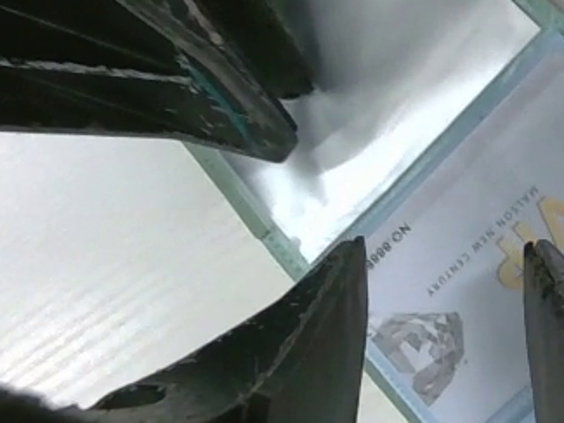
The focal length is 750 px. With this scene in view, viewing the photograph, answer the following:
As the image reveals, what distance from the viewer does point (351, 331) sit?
0.122 metres

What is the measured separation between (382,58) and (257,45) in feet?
0.114

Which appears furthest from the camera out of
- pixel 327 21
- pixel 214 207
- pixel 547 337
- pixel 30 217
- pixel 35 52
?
pixel 30 217

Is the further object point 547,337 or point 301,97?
point 301,97

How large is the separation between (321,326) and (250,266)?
127 millimetres

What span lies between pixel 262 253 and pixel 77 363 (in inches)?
2.94

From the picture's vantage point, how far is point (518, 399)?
0.587ft

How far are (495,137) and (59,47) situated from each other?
10.3cm

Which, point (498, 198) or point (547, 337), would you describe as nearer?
point (547, 337)

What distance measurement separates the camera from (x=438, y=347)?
0.611 feet

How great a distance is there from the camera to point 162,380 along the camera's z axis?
0.288 feet

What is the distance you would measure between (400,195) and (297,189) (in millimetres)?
32

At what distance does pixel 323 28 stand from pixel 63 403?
0.144m

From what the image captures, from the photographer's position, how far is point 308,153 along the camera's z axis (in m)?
0.215

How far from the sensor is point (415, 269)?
0.622 ft

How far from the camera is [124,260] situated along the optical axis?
0.817 feet

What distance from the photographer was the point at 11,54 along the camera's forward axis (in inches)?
6.66

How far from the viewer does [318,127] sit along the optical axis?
0.701 feet

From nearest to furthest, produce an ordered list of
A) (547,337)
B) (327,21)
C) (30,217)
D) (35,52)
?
(547,337) → (35,52) → (327,21) → (30,217)

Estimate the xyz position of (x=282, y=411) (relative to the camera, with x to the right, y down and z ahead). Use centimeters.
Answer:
(0.0, 2.0, 7.7)

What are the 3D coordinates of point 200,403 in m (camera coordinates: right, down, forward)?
(-0.007, 0.018, 0.076)

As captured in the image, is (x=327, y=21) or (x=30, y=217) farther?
(x=30, y=217)

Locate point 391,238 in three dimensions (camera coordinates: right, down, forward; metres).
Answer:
(0.029, 0.007, 0.194)
